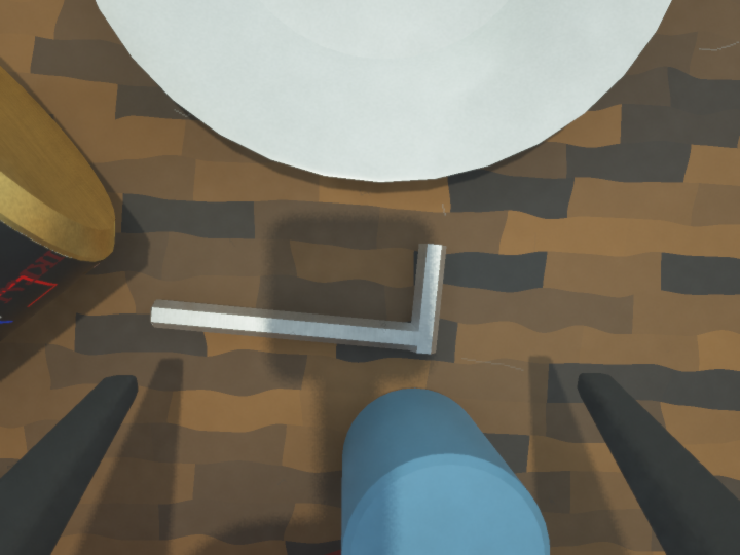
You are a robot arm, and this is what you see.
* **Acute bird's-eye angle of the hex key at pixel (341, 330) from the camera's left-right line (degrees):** 6
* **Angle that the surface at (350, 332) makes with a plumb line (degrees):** 90
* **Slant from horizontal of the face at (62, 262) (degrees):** 75
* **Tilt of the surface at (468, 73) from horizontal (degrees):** 29
